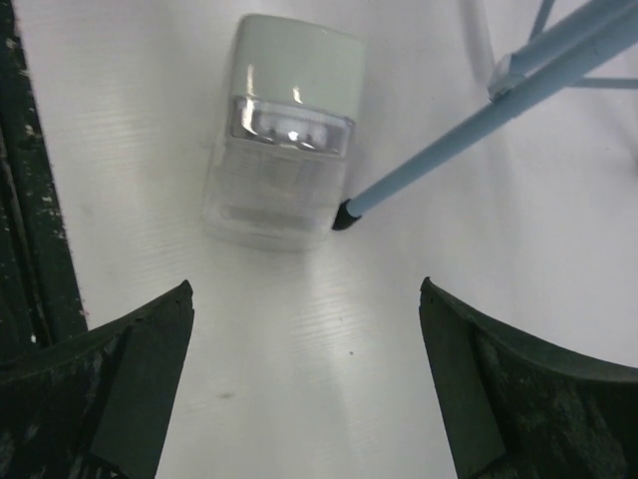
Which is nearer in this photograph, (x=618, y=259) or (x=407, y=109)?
(x=407, y=109)

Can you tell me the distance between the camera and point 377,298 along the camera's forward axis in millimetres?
319

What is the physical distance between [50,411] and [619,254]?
43.0 centimetres

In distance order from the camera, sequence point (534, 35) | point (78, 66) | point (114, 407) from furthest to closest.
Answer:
1. point (534, 35)
2. point (78, 66)
3. point (114, 407)

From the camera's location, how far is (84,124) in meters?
0.282

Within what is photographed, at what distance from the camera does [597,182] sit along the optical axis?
1.145 ft

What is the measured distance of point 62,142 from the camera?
0.920 ft

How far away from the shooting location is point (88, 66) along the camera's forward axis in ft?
0.925

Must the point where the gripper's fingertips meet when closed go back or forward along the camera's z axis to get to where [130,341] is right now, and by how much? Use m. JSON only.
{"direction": "back", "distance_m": 0.051}

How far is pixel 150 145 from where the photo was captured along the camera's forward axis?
29.0 cm

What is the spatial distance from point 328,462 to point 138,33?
364mm

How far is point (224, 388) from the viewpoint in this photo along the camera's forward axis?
0.302m

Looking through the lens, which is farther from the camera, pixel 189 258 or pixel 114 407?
pixel 189 258

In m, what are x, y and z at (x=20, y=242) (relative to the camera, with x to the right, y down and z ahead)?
(-0.221, 0.001, 0.283)

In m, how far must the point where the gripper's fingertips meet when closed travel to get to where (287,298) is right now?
0.163

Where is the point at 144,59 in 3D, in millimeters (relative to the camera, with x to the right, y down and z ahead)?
(-132, -135, 287)

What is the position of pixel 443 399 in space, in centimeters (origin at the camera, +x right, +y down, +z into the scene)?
(3.8, 4.9, 12.1)

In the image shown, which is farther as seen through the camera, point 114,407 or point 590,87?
point 590,87

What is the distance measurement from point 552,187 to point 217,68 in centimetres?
29.8

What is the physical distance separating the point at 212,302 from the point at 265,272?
0.151 ft

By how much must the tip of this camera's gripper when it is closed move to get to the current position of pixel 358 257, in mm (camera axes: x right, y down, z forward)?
(36, -6, 167)

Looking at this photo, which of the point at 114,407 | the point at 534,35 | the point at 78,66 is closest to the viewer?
the point at 114,407

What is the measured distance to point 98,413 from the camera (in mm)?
85

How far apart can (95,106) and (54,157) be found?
47 millimetres

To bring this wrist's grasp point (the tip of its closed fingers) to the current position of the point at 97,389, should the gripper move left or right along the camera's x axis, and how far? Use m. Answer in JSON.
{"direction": "left", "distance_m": 0.043}

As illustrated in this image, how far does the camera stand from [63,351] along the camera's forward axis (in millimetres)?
87

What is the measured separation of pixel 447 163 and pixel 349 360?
0.182 m
